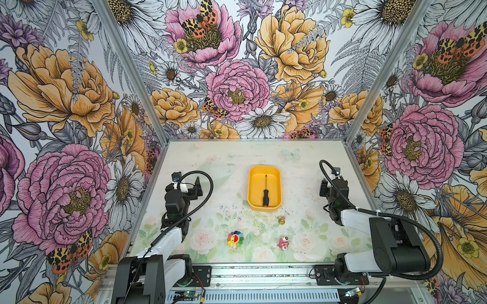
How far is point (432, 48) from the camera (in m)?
0.708
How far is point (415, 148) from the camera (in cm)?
77.9
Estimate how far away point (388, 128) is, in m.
0.925
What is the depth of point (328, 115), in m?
1.144
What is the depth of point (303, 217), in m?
0.915
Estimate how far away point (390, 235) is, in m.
0.460
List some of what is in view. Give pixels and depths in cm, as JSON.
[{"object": "pink strawberry bear toy", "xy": [283, 243], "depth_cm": 79.4}, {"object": "rainbow flower toy", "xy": [235, 239], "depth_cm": 82.9}]
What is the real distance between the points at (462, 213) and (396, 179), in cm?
28.0
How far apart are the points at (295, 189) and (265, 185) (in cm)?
15.6
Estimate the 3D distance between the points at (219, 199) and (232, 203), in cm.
7.1
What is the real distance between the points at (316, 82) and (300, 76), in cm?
9.9
